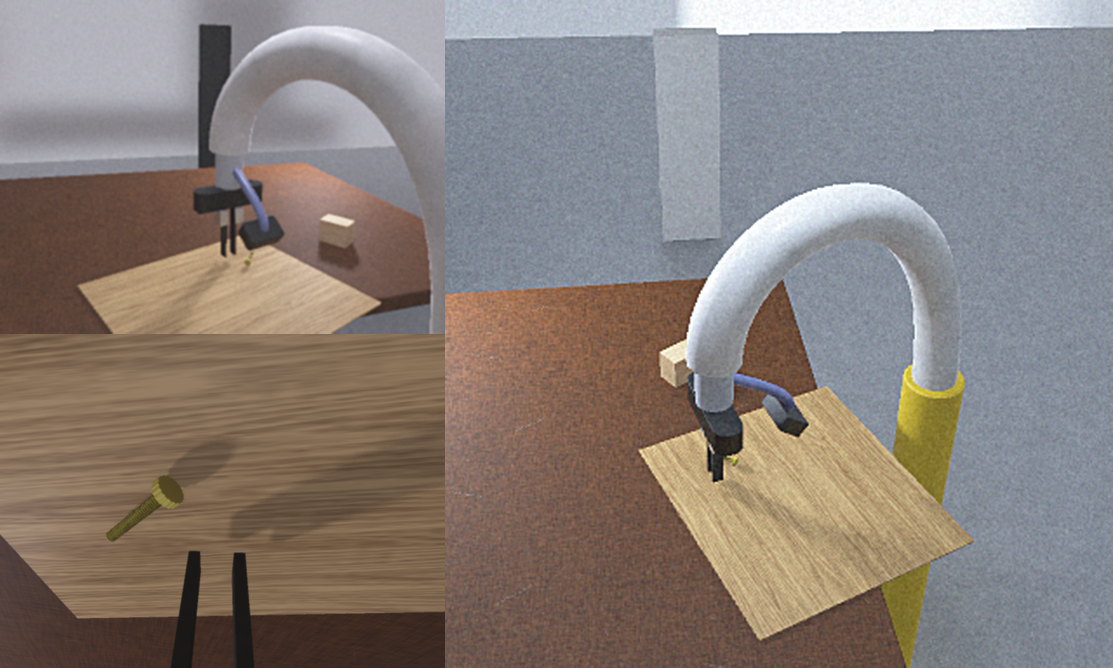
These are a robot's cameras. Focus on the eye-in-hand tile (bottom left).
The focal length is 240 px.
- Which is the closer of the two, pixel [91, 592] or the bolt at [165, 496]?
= bolt at [165, 496]
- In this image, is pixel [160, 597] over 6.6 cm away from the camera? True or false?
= true
